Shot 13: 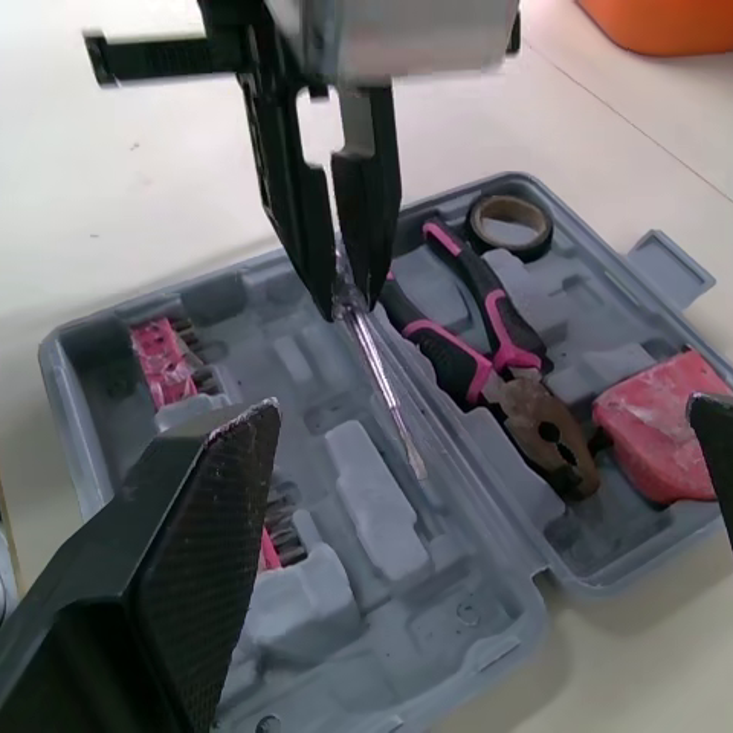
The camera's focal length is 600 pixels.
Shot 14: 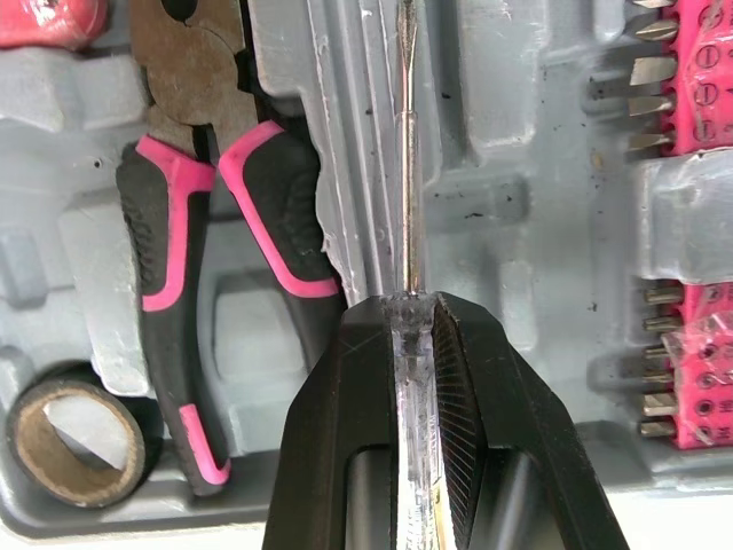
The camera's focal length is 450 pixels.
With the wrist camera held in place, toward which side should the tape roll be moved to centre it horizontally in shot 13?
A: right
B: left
B
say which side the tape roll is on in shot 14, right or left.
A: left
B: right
A
